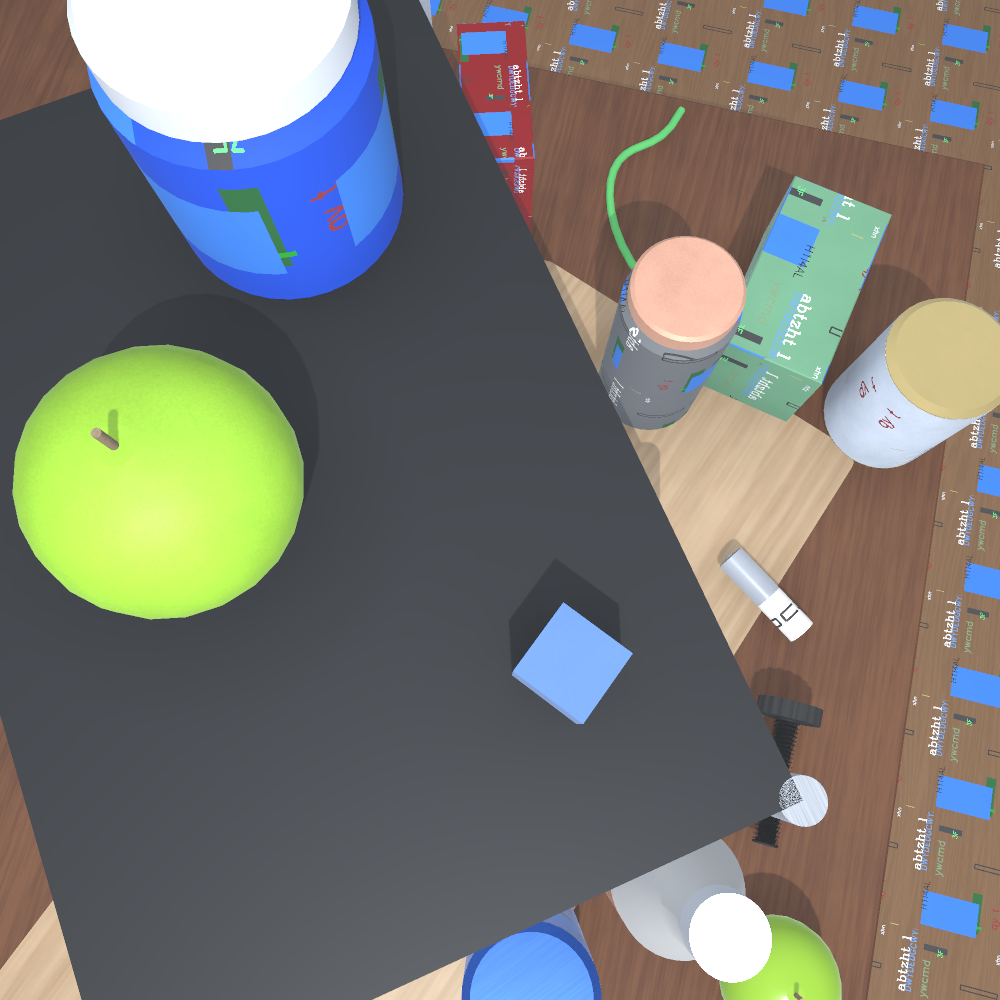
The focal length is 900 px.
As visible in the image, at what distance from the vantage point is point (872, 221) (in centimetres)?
57.2

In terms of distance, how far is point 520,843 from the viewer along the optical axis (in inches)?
10.51

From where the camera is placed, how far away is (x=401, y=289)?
1.015 feet

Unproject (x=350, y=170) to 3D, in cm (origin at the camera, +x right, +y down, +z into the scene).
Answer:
(-4.2, -9.3, 25.4)

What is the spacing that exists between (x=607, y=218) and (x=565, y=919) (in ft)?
1.519

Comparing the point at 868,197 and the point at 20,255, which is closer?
the point at 20,255

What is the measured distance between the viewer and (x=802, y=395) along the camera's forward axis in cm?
57.2

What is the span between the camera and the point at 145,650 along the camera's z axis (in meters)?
0.280

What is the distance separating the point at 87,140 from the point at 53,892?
9.88 inches

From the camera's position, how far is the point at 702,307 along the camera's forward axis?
477 mm

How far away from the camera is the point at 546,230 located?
652 millimetres

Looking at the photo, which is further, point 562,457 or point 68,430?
point 562,457

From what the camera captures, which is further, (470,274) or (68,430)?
(470,274)

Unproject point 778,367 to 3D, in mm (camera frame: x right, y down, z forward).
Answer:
(170, -81, 553)

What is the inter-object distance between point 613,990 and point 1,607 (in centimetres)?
42.3

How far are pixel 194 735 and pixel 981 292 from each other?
1.618 meters

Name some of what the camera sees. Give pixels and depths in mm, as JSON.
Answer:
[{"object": "can", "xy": [535, 965], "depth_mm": 425}]

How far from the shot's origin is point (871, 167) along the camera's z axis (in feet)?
2.180
